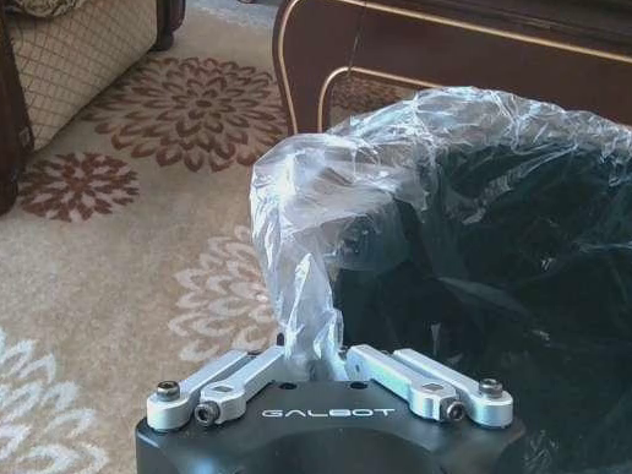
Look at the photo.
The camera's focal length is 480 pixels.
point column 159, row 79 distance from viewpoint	1.267 m
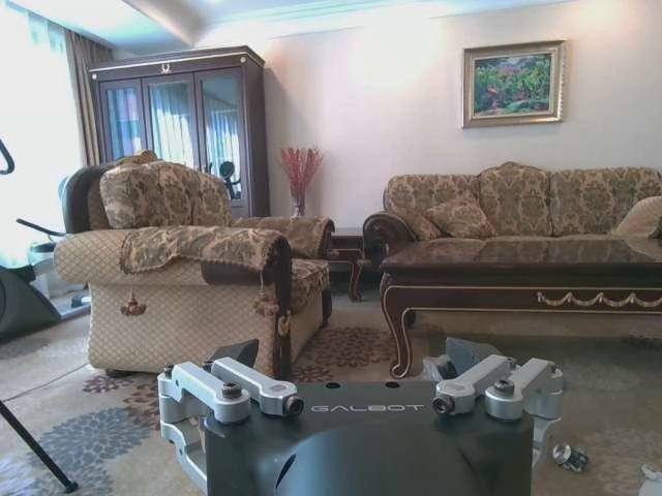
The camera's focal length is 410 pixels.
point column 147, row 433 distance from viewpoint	1.385 m
